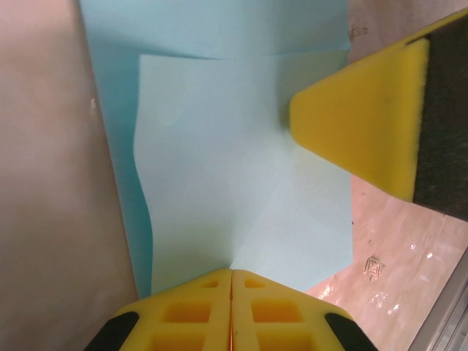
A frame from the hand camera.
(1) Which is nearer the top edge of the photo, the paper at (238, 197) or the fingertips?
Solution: The paper at (238, 197) is nearer the top of the photo than the fingertips.
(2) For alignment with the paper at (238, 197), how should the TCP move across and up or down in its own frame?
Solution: The sideways and vertical offset from the gripper's axis to the paper at (238, 197) is 0.2 cm right and 2.6 cm up.
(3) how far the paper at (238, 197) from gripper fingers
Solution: The gap from the gripper tips to the paper at (238, 197) is around 2.8 cm.
